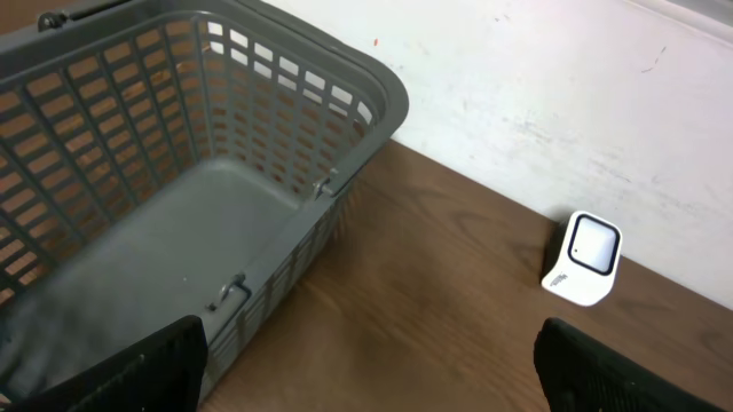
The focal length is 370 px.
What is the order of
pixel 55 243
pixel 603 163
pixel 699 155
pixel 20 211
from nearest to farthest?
pixel 20 211, pixel 55 243, pixel 699 155, pixel 603 163

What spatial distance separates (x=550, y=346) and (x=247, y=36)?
0.44 meters

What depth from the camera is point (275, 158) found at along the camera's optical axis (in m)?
0.53

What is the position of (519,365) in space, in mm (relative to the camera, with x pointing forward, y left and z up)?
(511, -209, -220)

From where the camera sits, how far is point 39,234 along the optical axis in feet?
1.31

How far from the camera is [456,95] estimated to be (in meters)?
0.61

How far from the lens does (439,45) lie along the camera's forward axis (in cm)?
56.7

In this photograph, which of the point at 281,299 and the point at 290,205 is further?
the point at 290,205

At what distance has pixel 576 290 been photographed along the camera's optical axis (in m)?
0.57

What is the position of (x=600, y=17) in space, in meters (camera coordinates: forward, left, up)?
(0.452, -0.285, 0.232)

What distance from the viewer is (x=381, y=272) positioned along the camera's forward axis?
552mm

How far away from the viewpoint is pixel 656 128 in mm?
507

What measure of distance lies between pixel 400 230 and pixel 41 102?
45.9 cm

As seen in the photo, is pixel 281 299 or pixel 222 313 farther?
pixel 281 299

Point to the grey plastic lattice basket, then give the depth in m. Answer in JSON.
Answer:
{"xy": [369, 94], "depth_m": 0.377}

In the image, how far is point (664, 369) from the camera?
554mm

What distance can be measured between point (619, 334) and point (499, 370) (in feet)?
0.73

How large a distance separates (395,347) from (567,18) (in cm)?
47.8
